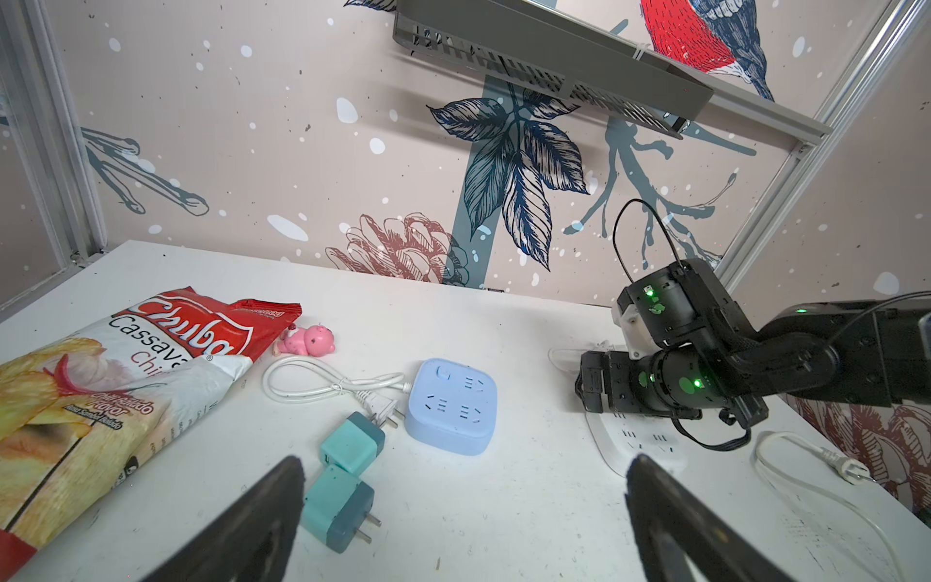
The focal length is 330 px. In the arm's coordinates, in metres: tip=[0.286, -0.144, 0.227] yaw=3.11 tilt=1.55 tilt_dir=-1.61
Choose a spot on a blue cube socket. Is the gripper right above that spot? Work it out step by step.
Blue cube socket: pixel (452, 406)
Where the gripper would land: below the image
Offset right in the image ≈ 0.042 m
Offset up in the image ≈ 0.198 m
Image right, in the arm's axes = (cos(yaw), sin(yaw)) = (cos(3.11), sin(3.11)) = (-1.000, 0.032)
Image up, in the arm's axes = (-sin(yaw), cos(yaw)) = (-0.032, -1.000)
Move = offset right × image right + offset up × image up = 0.042 × (-1.000, 0.032) + 0.198 × (-0.032, -1.000) = (-0.048, -0.197) m
New position = tip + move = (0.286, -0.144) + (-0.048, -0.197) = (0.238, -0.341) m
Distance to move = √((-0.048)² + (-0.197)²) = 0.203 m
Lined up (within 0.02 m)? 0.203 ≥ 0.02, so no
